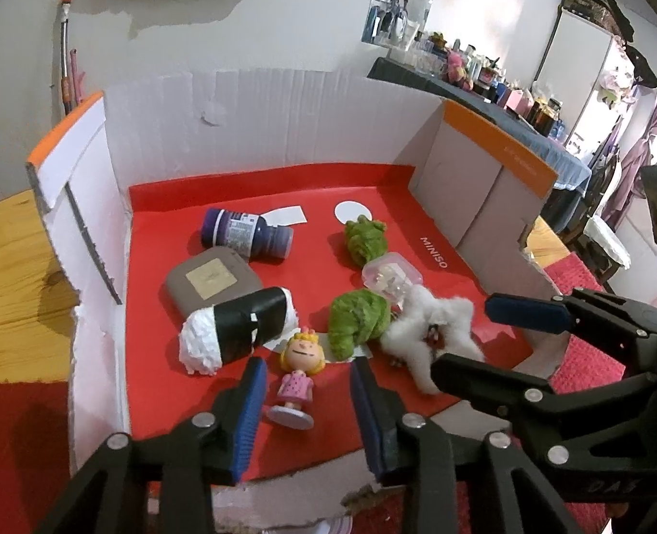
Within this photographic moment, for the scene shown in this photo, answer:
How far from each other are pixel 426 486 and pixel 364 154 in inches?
9.79

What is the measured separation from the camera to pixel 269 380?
140mm

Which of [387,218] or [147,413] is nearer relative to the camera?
[147,413]

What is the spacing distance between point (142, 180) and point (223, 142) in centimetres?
6.7

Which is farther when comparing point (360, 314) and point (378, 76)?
point (378, 76)

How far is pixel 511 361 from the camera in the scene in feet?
0.555

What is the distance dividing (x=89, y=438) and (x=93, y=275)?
86 mm

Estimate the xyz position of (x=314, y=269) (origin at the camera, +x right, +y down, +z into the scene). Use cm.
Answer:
(-0.9, 0.2, 20.0)

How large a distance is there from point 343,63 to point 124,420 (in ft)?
4.416

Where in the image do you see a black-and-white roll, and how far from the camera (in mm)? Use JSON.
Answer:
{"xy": [237, 329], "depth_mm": 127}

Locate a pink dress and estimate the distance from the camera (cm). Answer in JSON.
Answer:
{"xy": [296, 377], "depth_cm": 12.9}

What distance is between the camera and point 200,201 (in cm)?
21.5

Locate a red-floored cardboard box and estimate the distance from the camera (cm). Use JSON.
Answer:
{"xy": [258, 115], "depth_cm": 19.2}

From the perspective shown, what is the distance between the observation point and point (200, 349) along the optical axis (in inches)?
4.62

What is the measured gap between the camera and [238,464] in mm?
62

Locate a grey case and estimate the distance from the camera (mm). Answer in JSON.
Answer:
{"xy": [210, 280], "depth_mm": 152}

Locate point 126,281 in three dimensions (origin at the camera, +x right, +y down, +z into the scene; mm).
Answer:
(-132, 7, 161)

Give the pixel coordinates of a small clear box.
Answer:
[391, 276]

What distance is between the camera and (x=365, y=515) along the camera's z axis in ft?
0.343

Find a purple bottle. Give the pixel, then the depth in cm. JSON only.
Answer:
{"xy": [247, 233], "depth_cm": 17.6}

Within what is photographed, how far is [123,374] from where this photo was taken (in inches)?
4.71

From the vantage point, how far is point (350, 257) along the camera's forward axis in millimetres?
215

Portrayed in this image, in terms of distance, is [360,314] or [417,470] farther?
[360,314]
